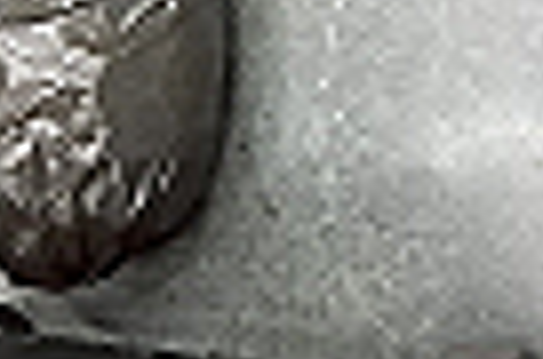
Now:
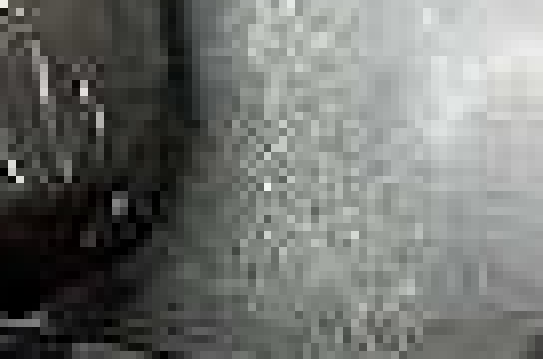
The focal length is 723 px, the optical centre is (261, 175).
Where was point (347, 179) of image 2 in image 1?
[382, 244]
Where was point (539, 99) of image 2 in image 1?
[520, 191]
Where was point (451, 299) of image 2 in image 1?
[459, 332]
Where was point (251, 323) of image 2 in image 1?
[303, 351]
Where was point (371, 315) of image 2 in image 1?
[398, 345]
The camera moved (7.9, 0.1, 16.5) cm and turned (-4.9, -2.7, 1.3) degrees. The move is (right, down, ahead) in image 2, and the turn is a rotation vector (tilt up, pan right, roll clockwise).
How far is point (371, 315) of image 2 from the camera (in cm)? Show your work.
Same point in image 1: (398, 345)
Lens distortion: small
Corrected for the turn = (398, 345) rotated by (4.9, 2.7, -1.3) degrees = (434, 279)
Shift in x = 434 - 371 = 63 px
Pixels from centre = 434 - 261 = 173 px
Depth = (focal length * move right - pixels from centre * move ahead) / shift = (723 * 7.9 - 173 * 16.5) / 63 = (5711.7 - 2854.5) / 63 = 2857.2 / 63 = 45.4 cm
